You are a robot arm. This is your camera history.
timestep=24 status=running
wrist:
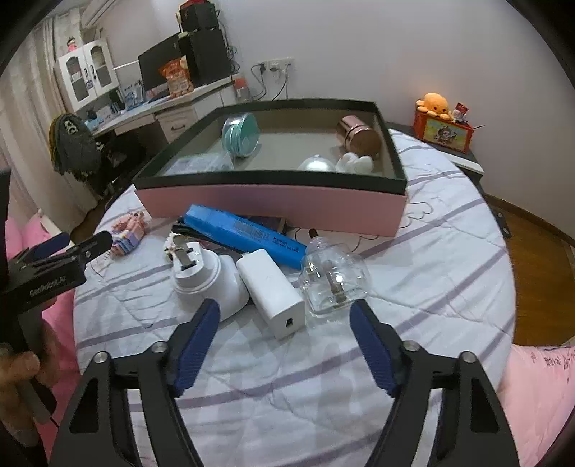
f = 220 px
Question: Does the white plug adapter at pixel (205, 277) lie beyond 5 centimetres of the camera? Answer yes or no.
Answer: yes

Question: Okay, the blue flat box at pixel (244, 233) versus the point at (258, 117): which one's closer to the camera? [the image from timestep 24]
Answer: the blue flat box at pixel (244, 233)

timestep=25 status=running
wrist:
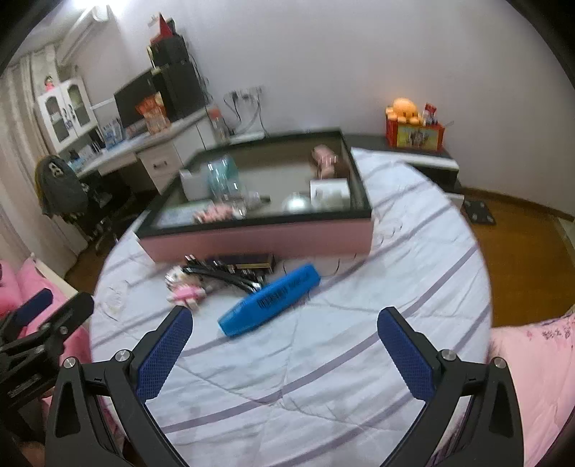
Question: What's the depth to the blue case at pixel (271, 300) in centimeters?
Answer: 19.1 centimetres

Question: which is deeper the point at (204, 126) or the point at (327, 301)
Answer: the point at (204, 126)

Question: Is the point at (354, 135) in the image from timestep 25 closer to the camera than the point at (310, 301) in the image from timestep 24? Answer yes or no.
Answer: no

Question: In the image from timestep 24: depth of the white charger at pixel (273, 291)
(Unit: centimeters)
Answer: 12.5 centimetres

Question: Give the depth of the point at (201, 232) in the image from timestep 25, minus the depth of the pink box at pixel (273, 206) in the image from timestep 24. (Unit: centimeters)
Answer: 3.2 centimetres

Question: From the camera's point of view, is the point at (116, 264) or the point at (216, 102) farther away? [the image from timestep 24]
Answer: the point at (216, 102)

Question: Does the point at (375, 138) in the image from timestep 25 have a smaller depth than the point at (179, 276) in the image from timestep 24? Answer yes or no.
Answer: no

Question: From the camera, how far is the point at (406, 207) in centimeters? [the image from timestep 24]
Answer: 20.0 centimetres

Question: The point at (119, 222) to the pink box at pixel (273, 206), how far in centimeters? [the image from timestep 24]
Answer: 19.2 centimetres

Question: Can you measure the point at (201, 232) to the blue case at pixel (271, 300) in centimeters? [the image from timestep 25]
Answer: 10.3 centimetres

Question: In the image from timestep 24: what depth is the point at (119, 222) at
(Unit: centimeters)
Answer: 21.5 centimetres

